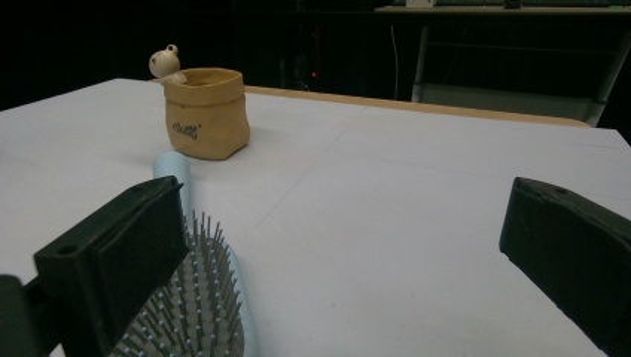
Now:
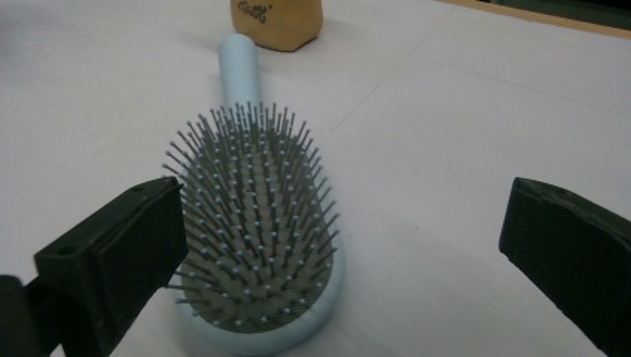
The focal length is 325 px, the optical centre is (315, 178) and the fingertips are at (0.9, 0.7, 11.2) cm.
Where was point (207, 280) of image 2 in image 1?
out of view
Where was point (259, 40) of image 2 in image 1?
[194, 153]
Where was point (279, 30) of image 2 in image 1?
[209, 143]
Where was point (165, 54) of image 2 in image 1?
[105, 174]
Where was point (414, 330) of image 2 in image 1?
out of view
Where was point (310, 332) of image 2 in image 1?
out of view
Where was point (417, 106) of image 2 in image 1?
[335, 194]
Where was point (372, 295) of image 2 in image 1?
out of view
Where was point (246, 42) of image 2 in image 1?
[177, 157]
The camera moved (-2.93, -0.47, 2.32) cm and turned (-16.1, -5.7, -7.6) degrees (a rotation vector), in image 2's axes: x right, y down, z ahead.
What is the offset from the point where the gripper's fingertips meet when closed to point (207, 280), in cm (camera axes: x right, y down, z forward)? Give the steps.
In image 1: out of view, so can't triangulate
Depth by eye ≈ 11.9 cm
Right of the camera = (x − centre x) × depth / focal length = (207 − 315) × 11.9 / 325 = -4.0 cm
Down from the camera = (y − centre y) × depth / focal length = (280 − 178) × 11.9 / 325 = 3.7 cm
Offset = (right, down, depth) − fingertips = (-4.0, 3.7, 11.9) − (0.9, 0.7, 11.2) = (-4.9, 3.0, 0.7) cm
Is that point where the fingertips would close? no
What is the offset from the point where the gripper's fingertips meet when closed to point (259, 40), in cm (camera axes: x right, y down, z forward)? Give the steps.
In image 1: (194, 153)
Lens distortion: small
With the camera's turn undone = (194, 153) rotated by (16.1, 5.7, 7.6) degrees = (233, 44)
Disparity in x = 233 − 259 = -26 px
Pixels from centre = 233 − 315 = -82 px
Depth = (focal length × move right − pixels from centre × move ahead) / disparity = (325 × (-2.93) − (-82) × 2.32) / (-26) = (-952.25 − (-190.24)) / (-26) = -762.01 / (-26) = 29.3 cm
Right of the camera = (x − centre x) × depth / focal length = (259 − 315) × 29.3 / 325 = -5.0 cm
Down from the camera = (y − centre y) × depth / focal length = (40 − 178) × 29.3 / 325 = -12.4 cm
Offset = (right, down, depth) − fingertips = (-5.0, -12.4, 29.3) − (0.9, 0.7, 11.2) = (-5.9, -13.1, 18.1) cm
Is that point where the fingertips would close? no
